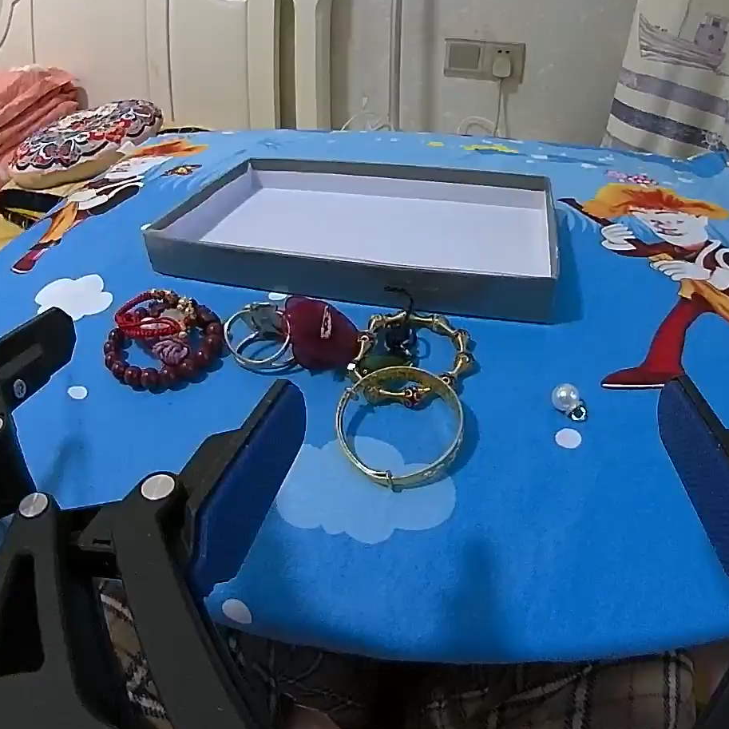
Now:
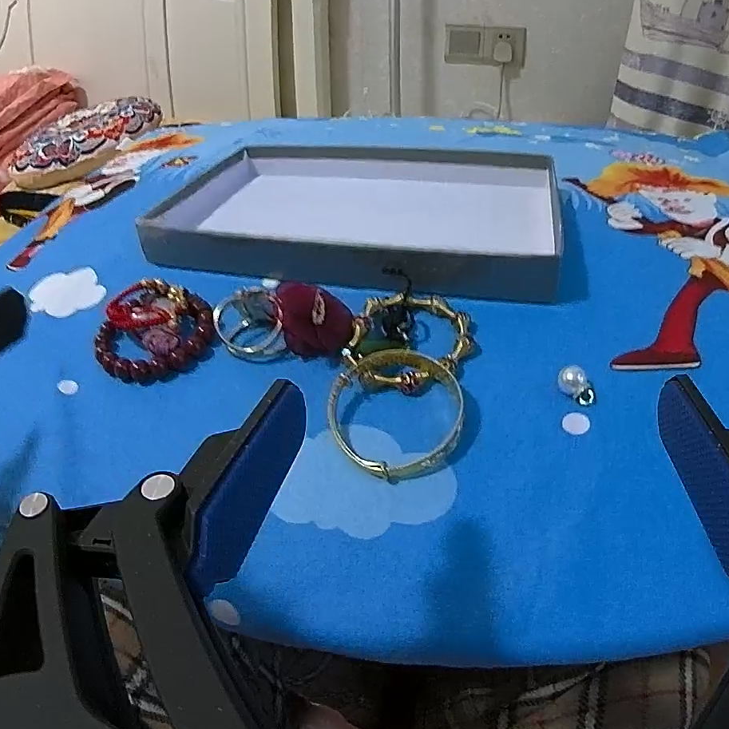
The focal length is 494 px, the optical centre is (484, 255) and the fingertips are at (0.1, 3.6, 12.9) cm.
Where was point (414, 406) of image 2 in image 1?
[416, 419]
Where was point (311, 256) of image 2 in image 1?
[316, 271]
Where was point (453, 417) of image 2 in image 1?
[453, 431]
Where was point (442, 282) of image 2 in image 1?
[443, 300]
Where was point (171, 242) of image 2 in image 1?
[177, 252]
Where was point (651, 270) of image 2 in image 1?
[643, 291]
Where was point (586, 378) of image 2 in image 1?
[578, 396]
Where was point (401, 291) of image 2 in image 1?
[403, 308]
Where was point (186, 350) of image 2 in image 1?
[195, 360]
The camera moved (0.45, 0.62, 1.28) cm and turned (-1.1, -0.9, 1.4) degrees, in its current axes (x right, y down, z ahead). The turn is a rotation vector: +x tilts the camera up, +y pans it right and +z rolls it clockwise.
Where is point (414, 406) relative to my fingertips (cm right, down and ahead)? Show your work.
Same point in image 1: (416, 419)
Lens distortion: small
Corrected for the turn = (416, 419) rotated by (1.1, 0.9, -1.4) degrees = (428, 410)
Shift in x = 428 - 414 = 14 px
Pixels from centre = 428 - 484 = -56 px
Depth = (focal length * move right - pixels from centre * move ahead) / shift = (494 * 0.45 - (-56) * 1.28) / 14 = (222.3 - (-71.68)) / 14 = 293.98 / 14 = 21.0 cm
Right of the camera ~ -3.1 cm
Down from the camera ~ 6.7 cm
From the fingertips = (right, down, depth) - fingertips = (-3.1, 6.7, 21.0) - (0.1, 3.6, 12.9) = (-3.2, 3.1, 8.1) cm
If I closed now, would that point be between the fingertips? no
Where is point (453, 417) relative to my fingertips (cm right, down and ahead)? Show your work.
Same point in image 1: (453, 431)
Lens distortion: small
Corrected for the turn = (453, 431) rotated by (1.1, 0.9, -1.4) degrees = (465, 421)
Shift in x = 465 - 453 = 12 px
Pixels from centre = 465 - 484 = -19 px
Depth = (focal length * move right - pixels from centre * move ahead) / shift = (494 * 0.45 - (-19) * 1.28) / 12 = (222.3 - (-24.32)) / 12 = 246.62 / 12 = 20.6 cm
Right of the camera ~ -1.3 cm
Down from the camera ~ 7.0 cm
From the fingertips = (right, down, depth) - fingertips = (-1.3, 7.0, 20.6) - (0.1, 3.6, 12.9) = (-1.4, 3.4, 7.7) cm
If I closed now, would that point be between the fingertips? no
